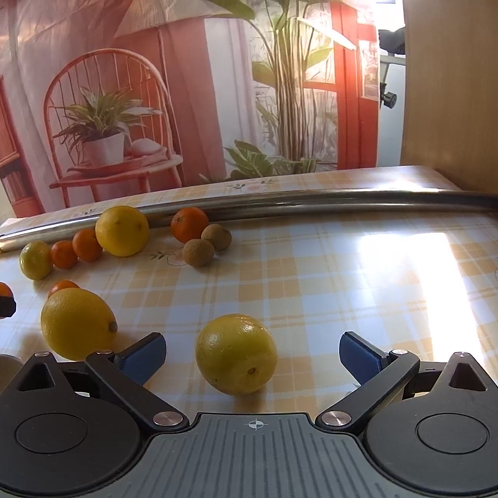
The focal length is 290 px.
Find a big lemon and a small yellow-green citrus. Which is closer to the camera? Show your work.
Big lemon: pixel (76, 323), depth ~ 16.3 cm
Small yellow-green citrus: pixel (236, 353), depth ~ 14.1 cm
Comparison: 14.1 < 16.3
Closer: small yellow-green citrus
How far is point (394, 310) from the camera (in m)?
0.197
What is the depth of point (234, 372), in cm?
14.1
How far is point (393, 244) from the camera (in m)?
0.257
